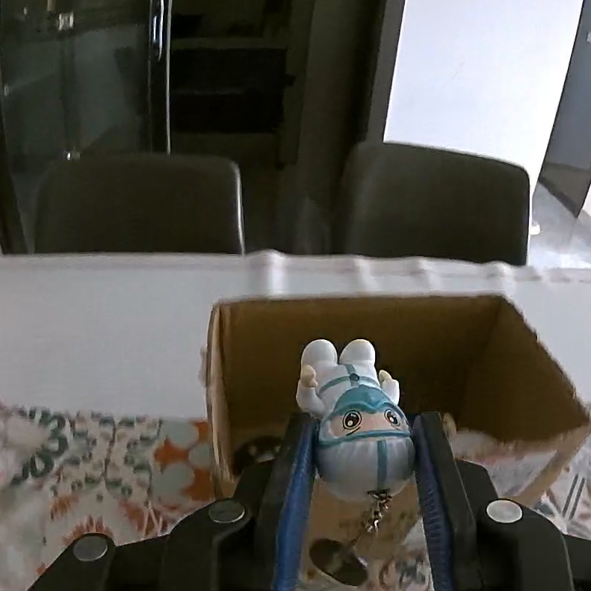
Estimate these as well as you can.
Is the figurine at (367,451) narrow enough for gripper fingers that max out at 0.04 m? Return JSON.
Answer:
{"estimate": true}
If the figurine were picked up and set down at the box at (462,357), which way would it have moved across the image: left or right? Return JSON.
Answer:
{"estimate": "right"}
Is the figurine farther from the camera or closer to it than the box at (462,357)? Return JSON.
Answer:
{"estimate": "closer"}
